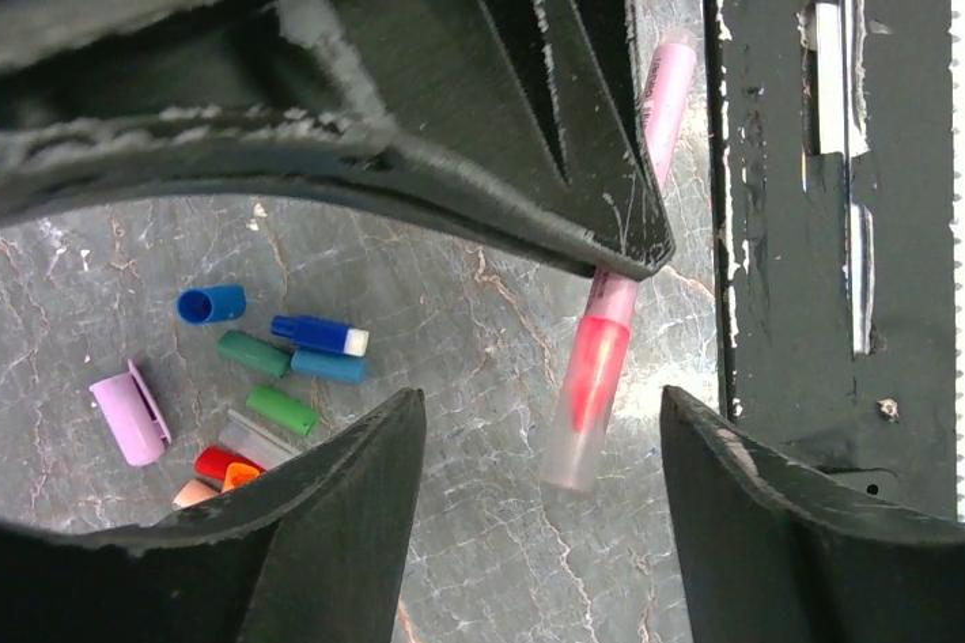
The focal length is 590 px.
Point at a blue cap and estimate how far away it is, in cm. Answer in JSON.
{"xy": [341, 367], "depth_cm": 26.1}
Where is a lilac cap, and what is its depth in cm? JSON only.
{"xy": [121, 393], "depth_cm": 24.5}
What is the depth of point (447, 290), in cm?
27.2
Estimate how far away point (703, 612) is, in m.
0.109
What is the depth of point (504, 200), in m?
0.098
